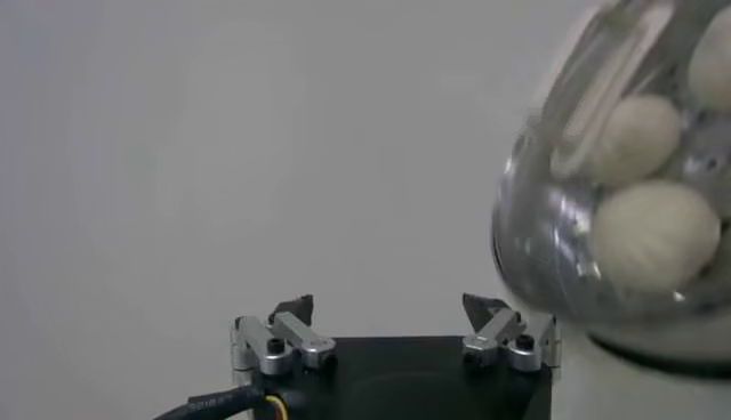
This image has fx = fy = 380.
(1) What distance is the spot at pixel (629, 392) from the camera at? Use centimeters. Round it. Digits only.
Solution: 40
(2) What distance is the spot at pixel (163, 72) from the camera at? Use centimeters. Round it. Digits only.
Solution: 53
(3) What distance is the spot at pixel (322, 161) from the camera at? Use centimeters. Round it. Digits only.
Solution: 56
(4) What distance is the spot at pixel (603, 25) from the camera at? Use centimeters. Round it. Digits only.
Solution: 34
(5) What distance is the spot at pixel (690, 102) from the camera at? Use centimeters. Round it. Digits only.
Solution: 30
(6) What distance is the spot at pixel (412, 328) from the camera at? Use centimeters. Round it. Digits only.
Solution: 62
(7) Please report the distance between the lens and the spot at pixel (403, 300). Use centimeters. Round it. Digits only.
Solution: 61
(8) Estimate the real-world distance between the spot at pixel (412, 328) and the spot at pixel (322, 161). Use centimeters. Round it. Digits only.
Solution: 30
